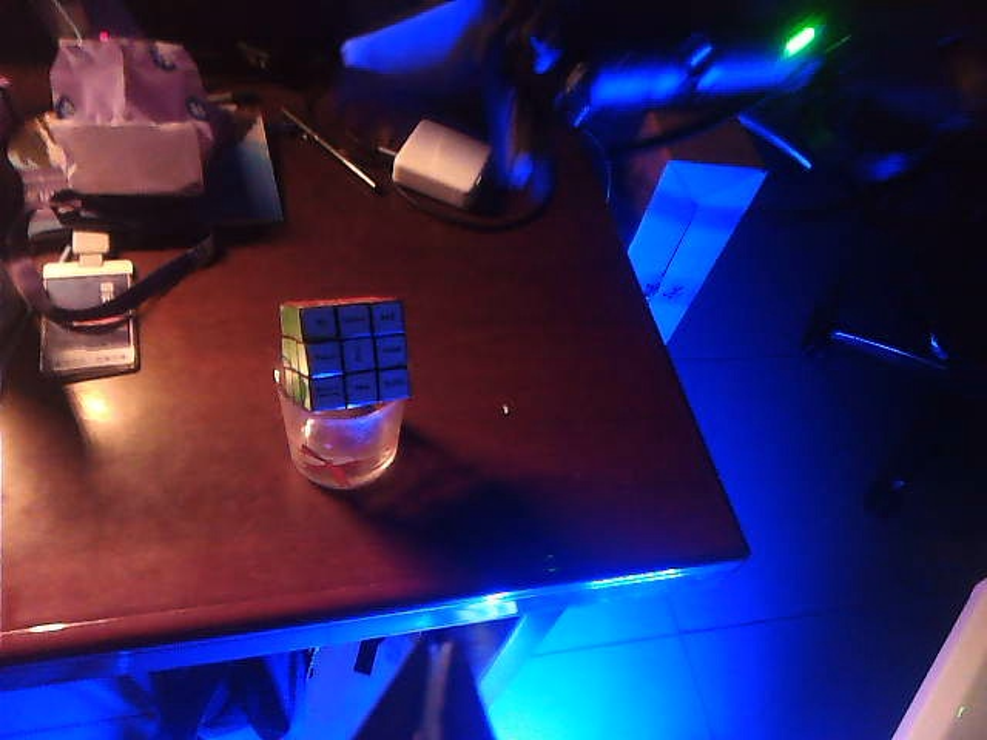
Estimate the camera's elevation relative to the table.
45.2cm
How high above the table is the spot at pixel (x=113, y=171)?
4.7cm
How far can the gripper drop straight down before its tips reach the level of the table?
35.3cm
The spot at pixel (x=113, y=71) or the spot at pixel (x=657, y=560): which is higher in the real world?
the spot at pixel (x=113, y=71)
